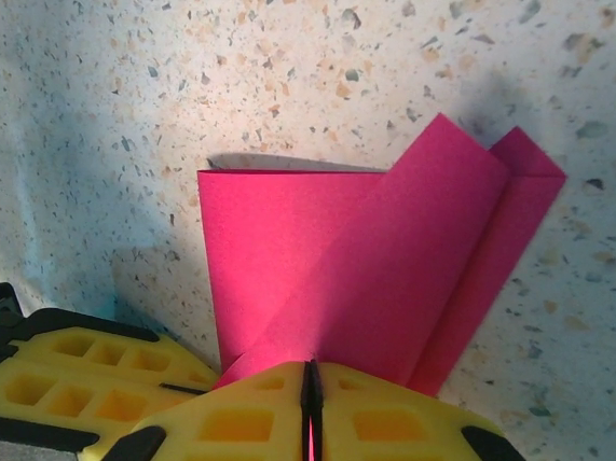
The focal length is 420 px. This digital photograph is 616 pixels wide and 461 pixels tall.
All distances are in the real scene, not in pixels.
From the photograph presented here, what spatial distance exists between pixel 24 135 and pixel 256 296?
0.133m

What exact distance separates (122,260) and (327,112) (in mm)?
98

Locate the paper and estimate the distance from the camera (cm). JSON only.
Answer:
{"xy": [314, 243], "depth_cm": 9.4}

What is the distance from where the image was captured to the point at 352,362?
0.303 ft

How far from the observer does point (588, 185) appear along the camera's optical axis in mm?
65

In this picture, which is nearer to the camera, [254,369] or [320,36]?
[320,36]

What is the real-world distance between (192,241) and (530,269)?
0.088 m

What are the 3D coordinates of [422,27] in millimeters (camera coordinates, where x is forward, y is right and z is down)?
(74, 20, -36)

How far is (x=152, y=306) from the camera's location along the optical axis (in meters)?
0.143

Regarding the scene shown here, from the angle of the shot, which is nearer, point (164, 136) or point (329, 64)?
point (329, 64)

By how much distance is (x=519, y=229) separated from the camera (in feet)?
0.234

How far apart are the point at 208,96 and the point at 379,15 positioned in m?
0.049

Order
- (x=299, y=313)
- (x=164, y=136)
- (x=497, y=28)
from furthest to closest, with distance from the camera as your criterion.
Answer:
(x=164, y=136) → (x=299, y=313) → (x=497, y=28)

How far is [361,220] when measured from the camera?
0.277 ft

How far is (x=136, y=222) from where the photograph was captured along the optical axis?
0.452 feet

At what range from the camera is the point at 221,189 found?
10.7cm

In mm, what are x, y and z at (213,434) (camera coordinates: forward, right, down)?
(68, -15, 33)

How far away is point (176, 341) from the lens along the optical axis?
0.140 metres
